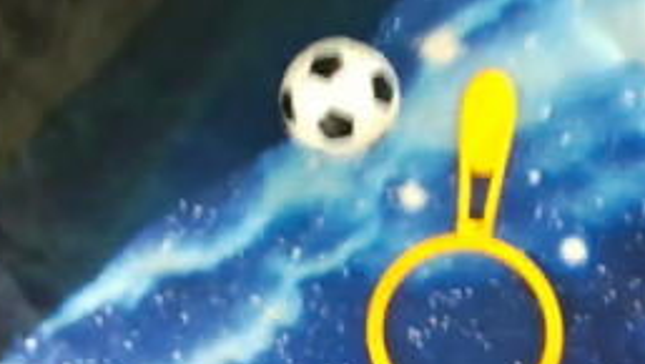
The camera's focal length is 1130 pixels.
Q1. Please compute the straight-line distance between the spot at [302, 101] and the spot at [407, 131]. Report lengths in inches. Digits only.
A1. 1.7

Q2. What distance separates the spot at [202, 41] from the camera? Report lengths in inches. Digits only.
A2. 14.0

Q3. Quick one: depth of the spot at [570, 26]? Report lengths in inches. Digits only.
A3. 13.6

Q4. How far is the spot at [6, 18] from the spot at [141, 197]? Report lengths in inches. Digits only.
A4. 2.8

